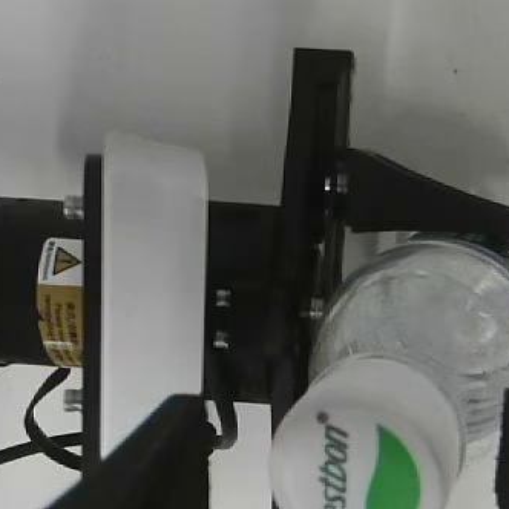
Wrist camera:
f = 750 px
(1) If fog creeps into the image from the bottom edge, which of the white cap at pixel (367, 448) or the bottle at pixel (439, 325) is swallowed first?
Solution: The white cap.
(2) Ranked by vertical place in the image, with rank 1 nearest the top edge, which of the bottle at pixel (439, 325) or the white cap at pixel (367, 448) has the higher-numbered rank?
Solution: The white cap.
